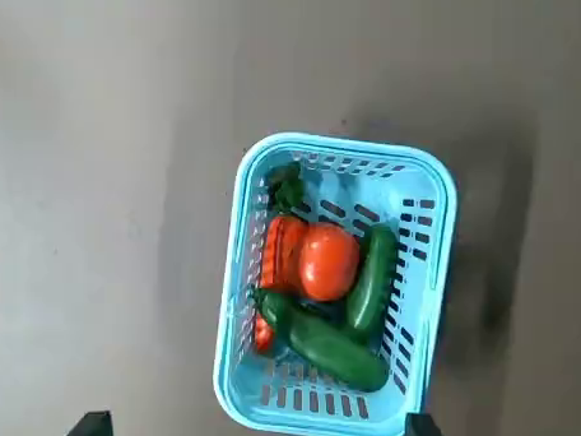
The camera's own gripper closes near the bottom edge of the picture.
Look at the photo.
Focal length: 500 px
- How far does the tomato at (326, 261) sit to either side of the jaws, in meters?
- 0.047 m to the right, more or less.
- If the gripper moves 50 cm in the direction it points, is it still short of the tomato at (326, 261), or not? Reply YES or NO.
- NO
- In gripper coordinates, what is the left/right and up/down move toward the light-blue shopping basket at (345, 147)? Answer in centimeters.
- It's 5.7 cm to the right and 10.7 cm up in the gripper's frame.
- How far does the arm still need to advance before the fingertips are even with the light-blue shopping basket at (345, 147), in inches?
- I'd say 11.6 in.
